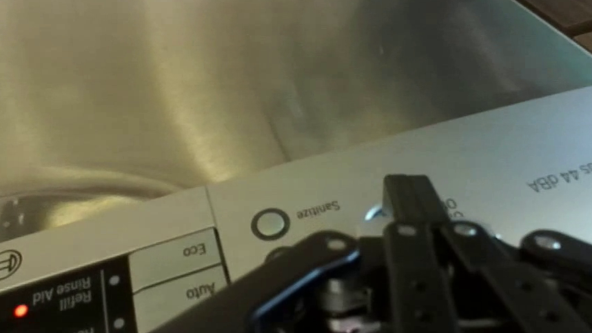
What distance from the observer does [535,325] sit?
0.087 metres

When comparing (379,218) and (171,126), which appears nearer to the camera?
(379,218)

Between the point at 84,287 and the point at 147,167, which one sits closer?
the point at 84,287

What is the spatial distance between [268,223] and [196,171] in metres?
0.059

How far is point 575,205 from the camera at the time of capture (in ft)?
0.591

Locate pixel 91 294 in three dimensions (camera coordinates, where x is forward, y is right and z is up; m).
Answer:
(0.164, -0.064, -0.040)

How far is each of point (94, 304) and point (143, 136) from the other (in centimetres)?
10.0

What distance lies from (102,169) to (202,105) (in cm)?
5.7

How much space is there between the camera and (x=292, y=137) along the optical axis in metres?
0.231

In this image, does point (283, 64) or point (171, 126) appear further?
point (283, 64)

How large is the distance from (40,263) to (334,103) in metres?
0.141

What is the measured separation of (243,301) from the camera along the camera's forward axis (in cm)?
10.2

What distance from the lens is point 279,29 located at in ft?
0.985

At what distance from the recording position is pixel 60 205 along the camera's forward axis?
0.708 feet

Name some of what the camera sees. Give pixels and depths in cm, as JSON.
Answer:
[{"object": "panel", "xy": [508, 158], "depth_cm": 19.5}]

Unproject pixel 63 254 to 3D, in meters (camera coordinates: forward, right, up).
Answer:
(0.176, -0.078, -0.029)

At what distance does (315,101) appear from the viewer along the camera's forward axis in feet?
0.815

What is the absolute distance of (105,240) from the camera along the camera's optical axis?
0.584 feet
